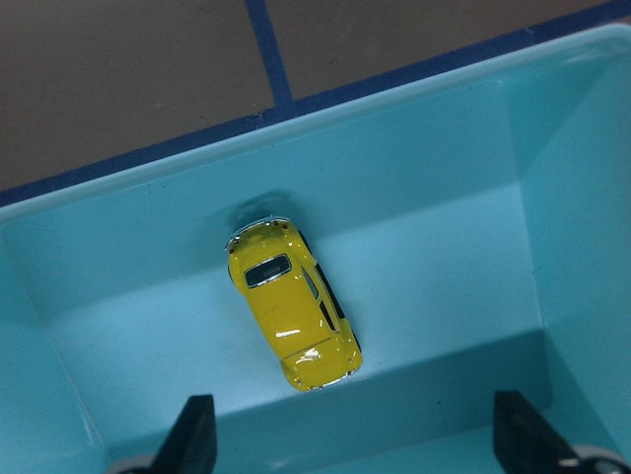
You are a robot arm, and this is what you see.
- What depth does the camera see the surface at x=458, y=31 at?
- 237 mm
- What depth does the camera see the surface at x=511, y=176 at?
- 256 mm
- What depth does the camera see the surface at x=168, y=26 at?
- 239 mm
